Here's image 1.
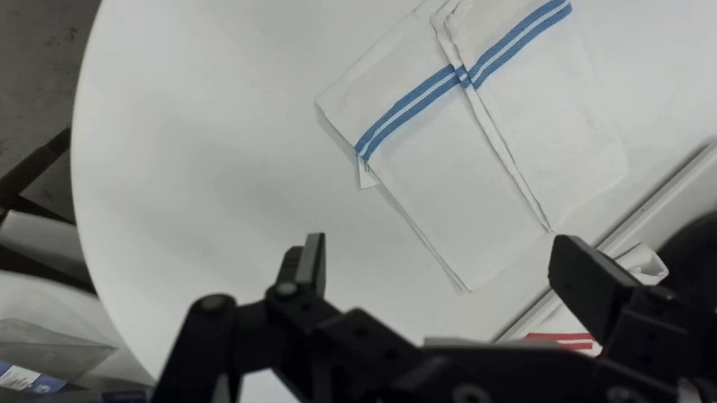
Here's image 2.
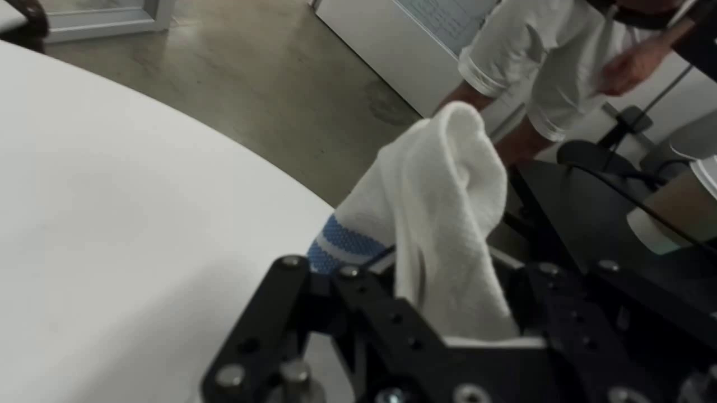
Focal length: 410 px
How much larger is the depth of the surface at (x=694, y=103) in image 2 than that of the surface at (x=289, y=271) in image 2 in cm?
142.3 cm.

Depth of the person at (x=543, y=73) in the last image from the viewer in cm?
117.8 cm from the camera.

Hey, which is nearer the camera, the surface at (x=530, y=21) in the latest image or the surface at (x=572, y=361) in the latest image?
The surface at (x=572, y=361) in the latest image is closest.

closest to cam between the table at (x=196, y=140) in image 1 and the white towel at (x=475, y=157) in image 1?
The table.

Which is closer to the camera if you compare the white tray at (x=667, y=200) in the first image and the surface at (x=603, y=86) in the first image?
The surface at (x=603, y=86) in the first image.

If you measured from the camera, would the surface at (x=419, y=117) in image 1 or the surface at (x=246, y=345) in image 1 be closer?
It's the surface at (x=246, y=345) in image 1.

